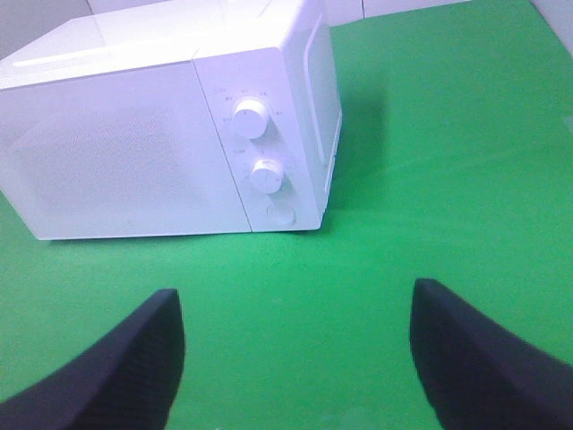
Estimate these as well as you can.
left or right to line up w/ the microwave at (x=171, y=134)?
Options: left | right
left
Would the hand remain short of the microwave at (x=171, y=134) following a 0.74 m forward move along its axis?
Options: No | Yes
No
